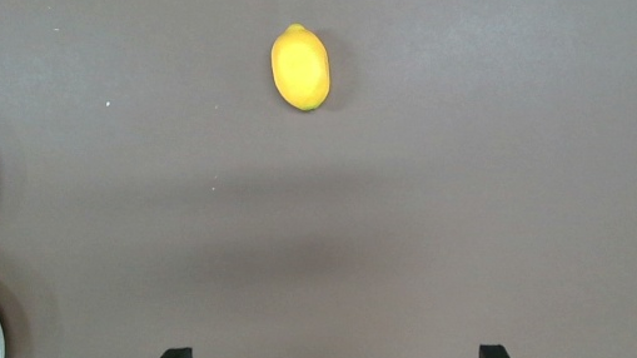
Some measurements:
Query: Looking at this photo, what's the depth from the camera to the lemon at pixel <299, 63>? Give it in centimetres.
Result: 50.0 centimetres.
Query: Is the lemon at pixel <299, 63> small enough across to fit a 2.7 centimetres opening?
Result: No.
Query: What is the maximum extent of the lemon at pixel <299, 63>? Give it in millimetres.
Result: 90 millimetres.
